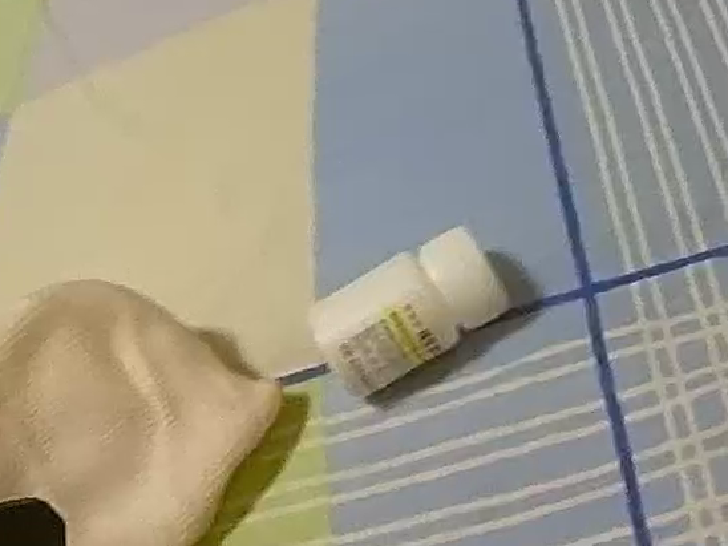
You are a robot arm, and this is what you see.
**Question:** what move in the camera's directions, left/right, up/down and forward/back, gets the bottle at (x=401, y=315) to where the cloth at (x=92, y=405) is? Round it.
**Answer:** 0.08 m to the left, 0.02 m down, 0.00 m forward.

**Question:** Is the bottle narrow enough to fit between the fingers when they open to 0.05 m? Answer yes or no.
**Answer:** Yes.

